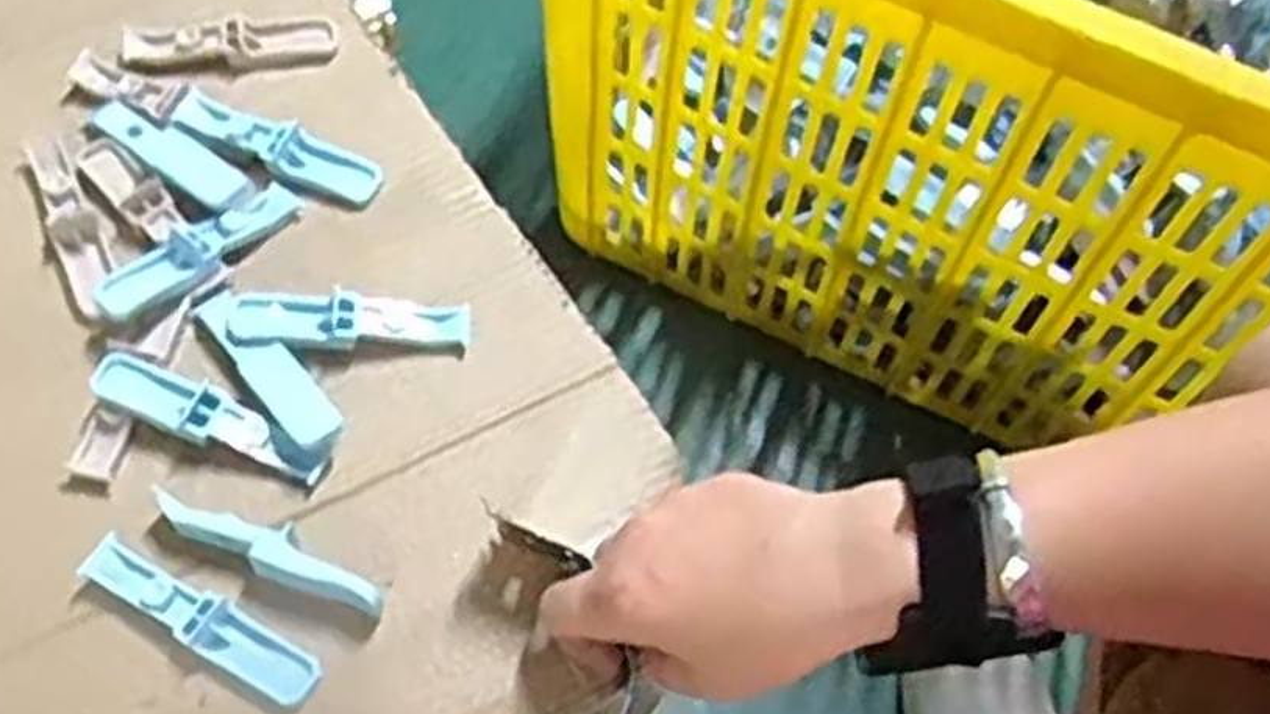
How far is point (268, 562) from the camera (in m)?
0.464
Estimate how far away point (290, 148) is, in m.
0.560
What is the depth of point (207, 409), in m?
0.496
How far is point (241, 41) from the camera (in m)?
0.587
